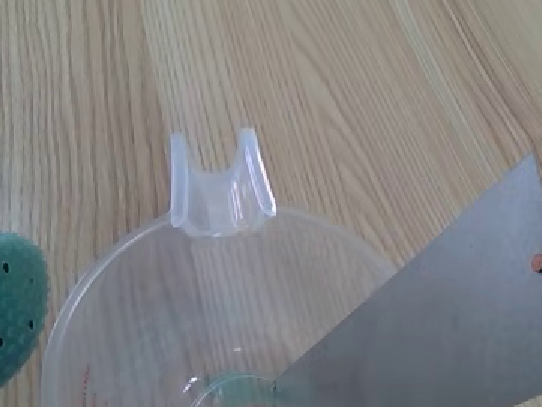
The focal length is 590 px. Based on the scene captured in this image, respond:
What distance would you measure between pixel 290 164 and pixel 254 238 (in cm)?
12.0

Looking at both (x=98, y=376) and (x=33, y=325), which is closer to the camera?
(x=33, y=325)

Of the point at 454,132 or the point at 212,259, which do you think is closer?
the point at 212,259

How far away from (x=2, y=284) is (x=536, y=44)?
329mm

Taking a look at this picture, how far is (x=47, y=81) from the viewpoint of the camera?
1.027ft

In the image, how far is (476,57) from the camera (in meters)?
0.330

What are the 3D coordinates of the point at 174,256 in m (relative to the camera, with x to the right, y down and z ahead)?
(-0.027, 0.015, 0.173)

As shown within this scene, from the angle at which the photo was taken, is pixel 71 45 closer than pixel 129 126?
No

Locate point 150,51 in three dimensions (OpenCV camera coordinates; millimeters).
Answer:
(-63, -80, 326)

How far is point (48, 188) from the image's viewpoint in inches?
10.92

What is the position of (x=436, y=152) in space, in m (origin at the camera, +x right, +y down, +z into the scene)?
(0.083, -0.026, 0.292)

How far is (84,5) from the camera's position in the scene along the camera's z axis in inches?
13.58

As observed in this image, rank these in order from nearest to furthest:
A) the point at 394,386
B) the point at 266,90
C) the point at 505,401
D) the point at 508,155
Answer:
the point at 505,401 < the point at 394,386 < the point at 508,155 < the point at 266,90

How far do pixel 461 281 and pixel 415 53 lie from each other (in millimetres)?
238

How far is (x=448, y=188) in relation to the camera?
28.0 cm

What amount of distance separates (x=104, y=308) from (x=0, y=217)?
0.426ft

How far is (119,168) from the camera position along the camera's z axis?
284 mm

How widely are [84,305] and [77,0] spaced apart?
24.1cm

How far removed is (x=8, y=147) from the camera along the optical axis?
0.289 meters

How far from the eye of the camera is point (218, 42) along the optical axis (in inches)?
13.06

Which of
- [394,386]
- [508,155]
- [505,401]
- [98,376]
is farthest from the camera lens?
[508,155]

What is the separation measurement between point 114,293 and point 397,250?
0.138m

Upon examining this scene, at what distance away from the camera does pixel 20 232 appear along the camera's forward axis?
0.264 m
